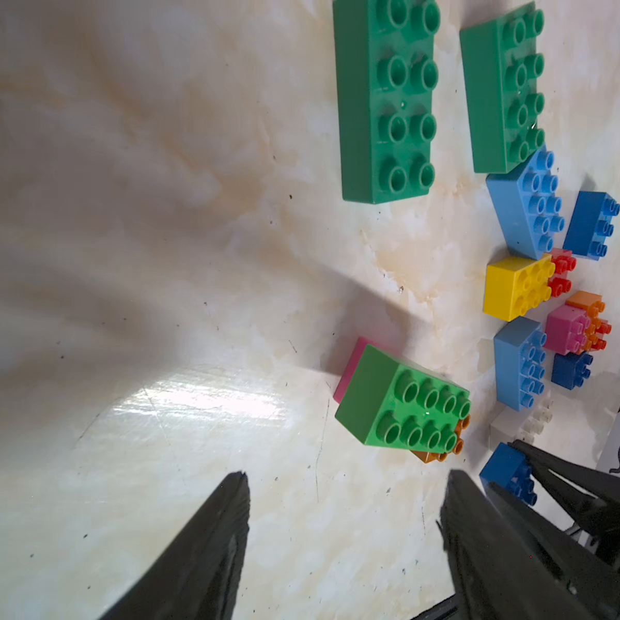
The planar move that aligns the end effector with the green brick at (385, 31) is 14mm to the right and 109mm up.
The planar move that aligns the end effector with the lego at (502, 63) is 71mm to the right and 106mm up.
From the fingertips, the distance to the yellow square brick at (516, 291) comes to 169mm.
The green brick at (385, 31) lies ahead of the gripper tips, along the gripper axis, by 72mm.
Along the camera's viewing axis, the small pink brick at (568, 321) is 291mm out.
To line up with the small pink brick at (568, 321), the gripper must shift right.
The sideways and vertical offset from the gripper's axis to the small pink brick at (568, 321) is 190mm to the right and 60mm down.
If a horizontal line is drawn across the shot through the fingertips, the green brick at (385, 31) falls above it.
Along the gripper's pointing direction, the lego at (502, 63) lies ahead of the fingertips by 119mm.
